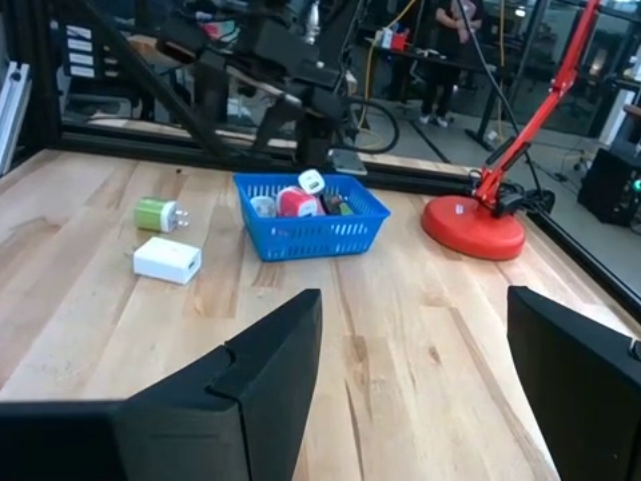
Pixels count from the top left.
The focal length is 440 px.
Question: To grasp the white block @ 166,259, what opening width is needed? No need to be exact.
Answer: About 37 mm

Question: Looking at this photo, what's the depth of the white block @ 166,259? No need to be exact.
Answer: About 387 mm

